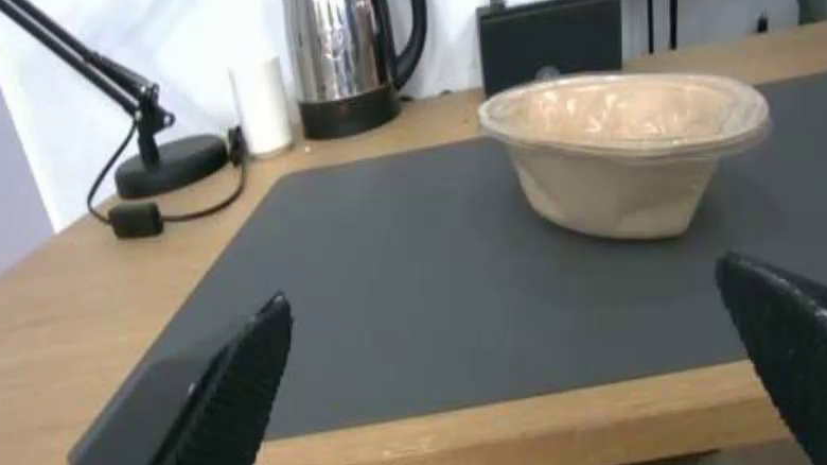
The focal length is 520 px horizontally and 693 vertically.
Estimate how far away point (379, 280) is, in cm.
35.0
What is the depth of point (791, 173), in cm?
37.0
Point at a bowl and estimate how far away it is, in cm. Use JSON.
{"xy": [625, 149], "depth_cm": 28.7}
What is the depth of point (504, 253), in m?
0.35
